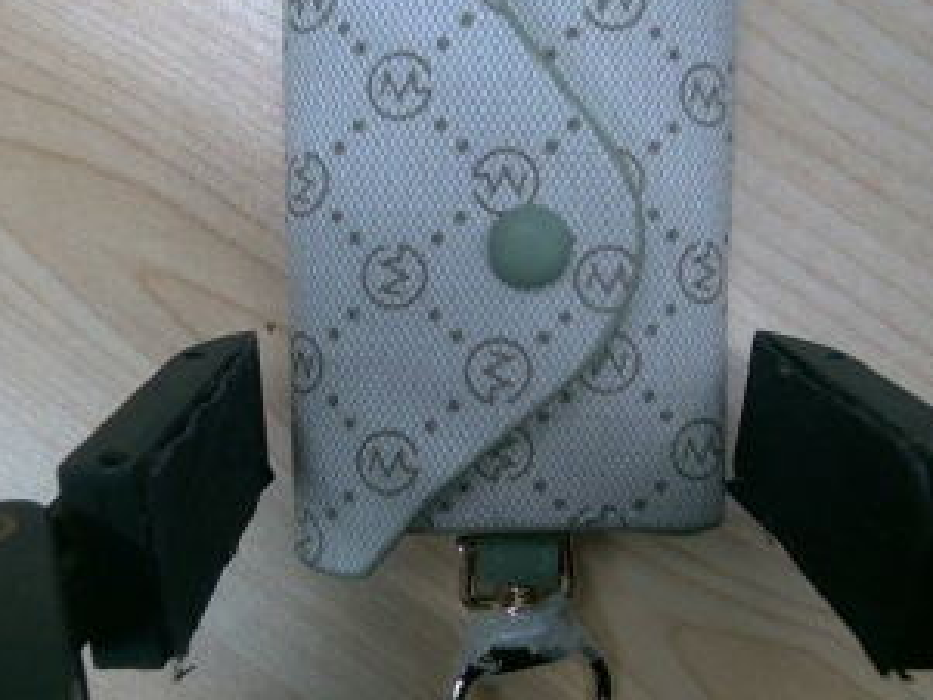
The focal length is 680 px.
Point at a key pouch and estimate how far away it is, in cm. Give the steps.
Pixel: (509, 249)
Edge pixels: (292, 266), (723, 266)
Span in pixels = 723 - 292 = 431 px
True span ≈ 5.6 cm
Distance = focal length * true span / span in pixels = 680 * 5.6 / 431 = 8.8 cm
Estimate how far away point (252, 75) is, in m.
0.111
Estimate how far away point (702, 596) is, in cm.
11.4
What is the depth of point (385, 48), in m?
0.087
